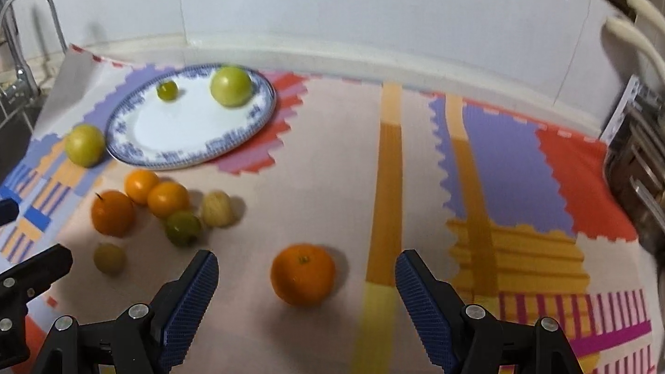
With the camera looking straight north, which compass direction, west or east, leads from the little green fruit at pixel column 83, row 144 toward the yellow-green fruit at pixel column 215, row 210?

East

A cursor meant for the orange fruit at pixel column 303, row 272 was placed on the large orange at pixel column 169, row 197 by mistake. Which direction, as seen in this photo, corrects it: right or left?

Right

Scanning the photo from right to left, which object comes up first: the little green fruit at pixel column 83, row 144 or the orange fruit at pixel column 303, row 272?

The orange fruit

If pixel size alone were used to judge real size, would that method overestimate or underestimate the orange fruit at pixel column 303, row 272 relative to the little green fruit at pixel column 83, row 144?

Overestimate

